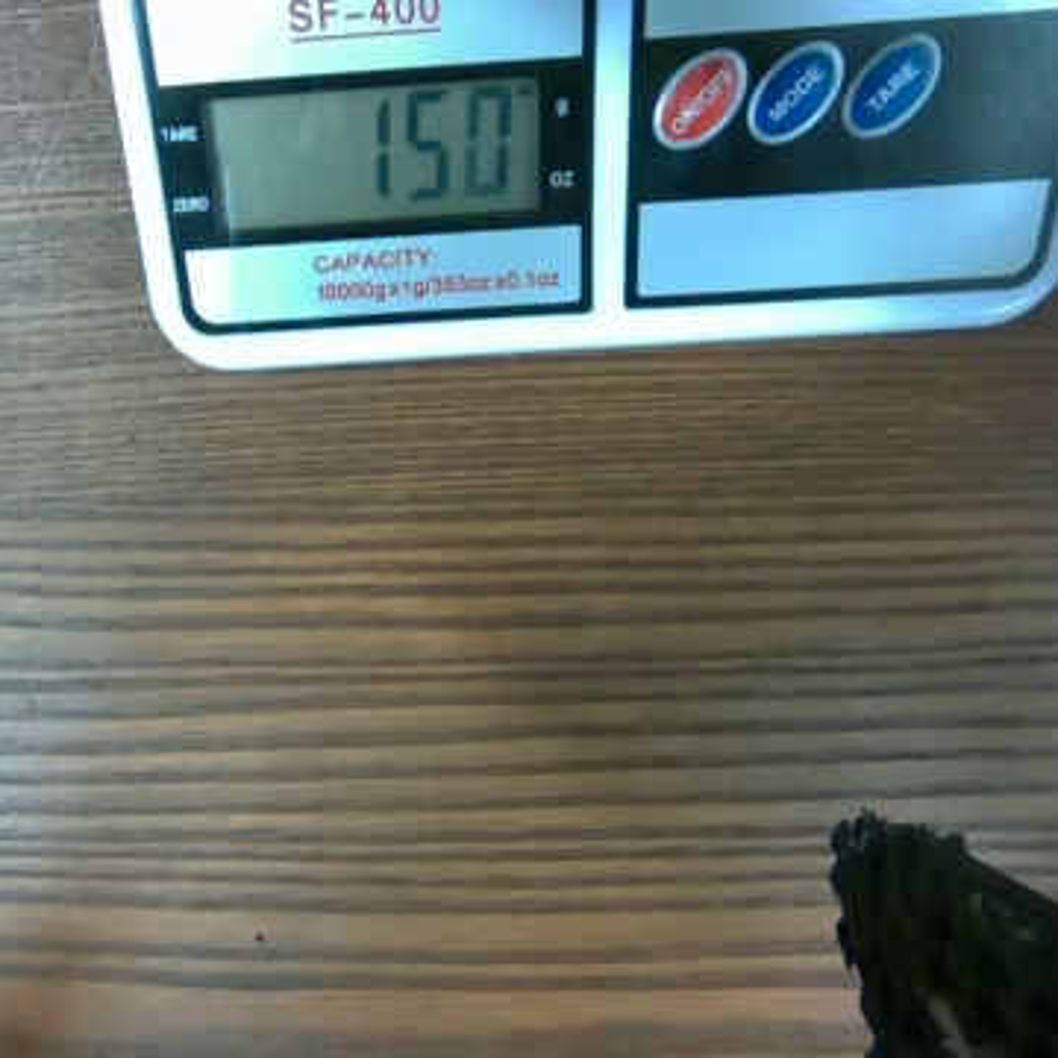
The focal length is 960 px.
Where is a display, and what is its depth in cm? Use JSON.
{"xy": [412, 151], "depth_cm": 14.9}
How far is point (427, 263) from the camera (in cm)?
15.6
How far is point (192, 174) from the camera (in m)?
0.151
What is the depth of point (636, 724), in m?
0.201
